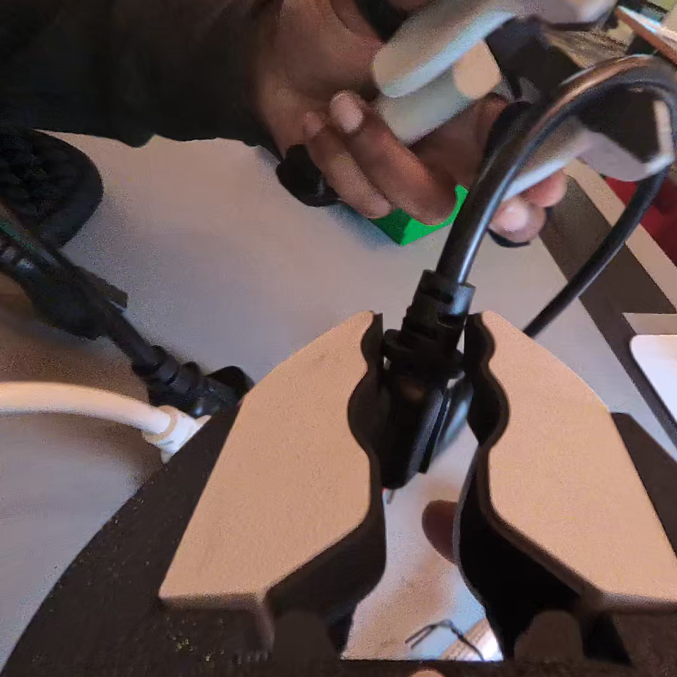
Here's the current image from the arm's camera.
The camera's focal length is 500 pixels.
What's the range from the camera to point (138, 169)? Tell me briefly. I'd estimate 419 millimetres.
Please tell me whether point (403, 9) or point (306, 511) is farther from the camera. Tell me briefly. The more distant is point (403, 9).
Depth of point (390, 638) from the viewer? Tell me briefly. Around 236 millimetres.
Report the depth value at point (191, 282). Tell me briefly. I'd say 356 millimetres.
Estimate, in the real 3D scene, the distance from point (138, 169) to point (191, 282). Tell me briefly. About 125 millimetres.
